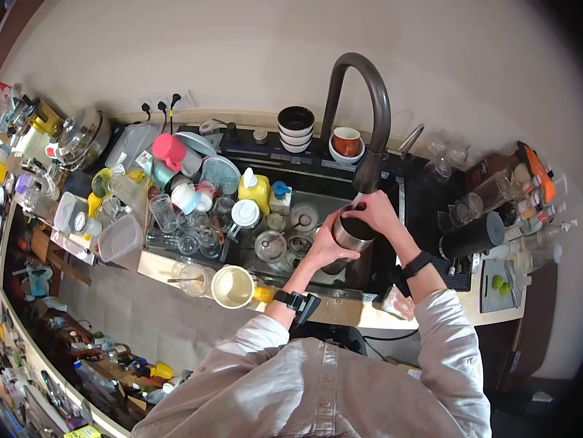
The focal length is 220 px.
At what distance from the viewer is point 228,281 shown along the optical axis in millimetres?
518

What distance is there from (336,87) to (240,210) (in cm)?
37.9

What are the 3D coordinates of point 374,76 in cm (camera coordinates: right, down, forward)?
(12.9, -21.1, 27.0)

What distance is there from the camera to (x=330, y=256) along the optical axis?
45.2 centimetres

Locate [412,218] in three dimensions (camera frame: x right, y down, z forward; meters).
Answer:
(0.375, 0.001, 0.624)

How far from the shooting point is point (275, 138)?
0.611 meters

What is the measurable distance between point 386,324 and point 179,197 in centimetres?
64.1

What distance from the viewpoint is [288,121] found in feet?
1.795

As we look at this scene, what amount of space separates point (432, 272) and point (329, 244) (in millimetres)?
222

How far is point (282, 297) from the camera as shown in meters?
0.400

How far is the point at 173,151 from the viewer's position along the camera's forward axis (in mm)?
520

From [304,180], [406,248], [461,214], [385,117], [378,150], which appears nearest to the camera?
[385,117]

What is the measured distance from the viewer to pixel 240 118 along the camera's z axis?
664 millimetres

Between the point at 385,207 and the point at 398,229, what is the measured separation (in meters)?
0.056

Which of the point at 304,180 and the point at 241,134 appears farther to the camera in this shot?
the point at 304,180

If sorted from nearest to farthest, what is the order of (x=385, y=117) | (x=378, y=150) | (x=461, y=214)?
(x=385, y=117) → (x=378, y=150) → (x=461, y=214)

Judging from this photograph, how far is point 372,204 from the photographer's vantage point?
17.64 inches

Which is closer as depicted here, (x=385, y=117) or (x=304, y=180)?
(x=385, y=117)

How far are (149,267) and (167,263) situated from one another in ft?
0.195

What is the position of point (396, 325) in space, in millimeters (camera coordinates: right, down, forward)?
(288, 288, 511)

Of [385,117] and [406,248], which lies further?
[406,248]

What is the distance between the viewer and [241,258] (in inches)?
29.51

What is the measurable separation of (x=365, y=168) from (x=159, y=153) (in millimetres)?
503
